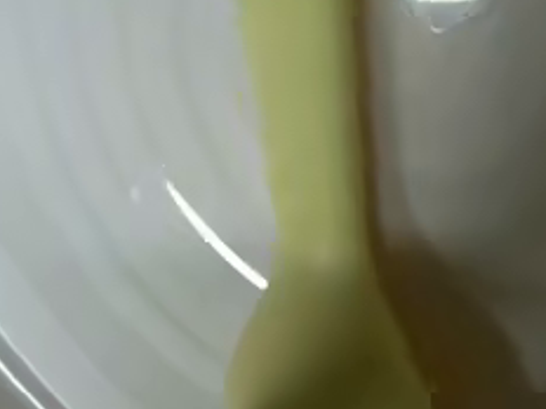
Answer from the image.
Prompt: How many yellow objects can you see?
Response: You can see one yellow object.

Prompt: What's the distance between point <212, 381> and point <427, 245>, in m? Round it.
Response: 0.04

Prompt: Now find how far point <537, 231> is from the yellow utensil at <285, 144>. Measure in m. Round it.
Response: 0.03

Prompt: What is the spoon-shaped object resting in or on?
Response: It is lying on a shiny white surface that looks like a dish or bowl.

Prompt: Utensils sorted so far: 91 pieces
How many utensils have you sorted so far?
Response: You have sorted 91 pieces so far.

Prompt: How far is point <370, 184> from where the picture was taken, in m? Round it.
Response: 0.08

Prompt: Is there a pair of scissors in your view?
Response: No, there are no scissors in view.

